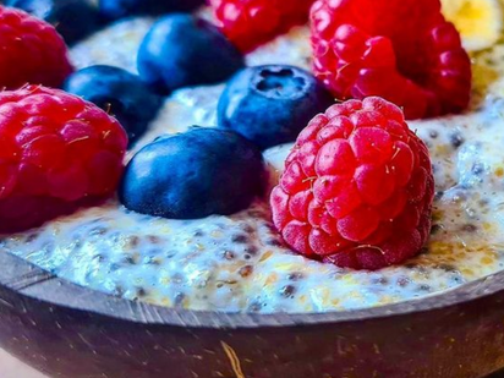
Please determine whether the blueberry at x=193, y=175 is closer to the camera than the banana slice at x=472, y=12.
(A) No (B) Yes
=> (B) Yes
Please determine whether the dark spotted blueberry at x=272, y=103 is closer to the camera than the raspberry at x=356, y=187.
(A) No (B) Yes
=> (A) No
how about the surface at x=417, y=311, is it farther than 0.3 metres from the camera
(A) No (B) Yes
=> (A) No
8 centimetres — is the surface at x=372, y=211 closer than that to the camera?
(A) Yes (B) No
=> (B) No
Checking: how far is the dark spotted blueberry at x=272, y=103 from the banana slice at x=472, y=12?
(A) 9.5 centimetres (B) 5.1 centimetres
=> (B) 5.1 centimetres
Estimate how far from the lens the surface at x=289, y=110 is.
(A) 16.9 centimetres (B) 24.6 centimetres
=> (A) 16.9 centimetres
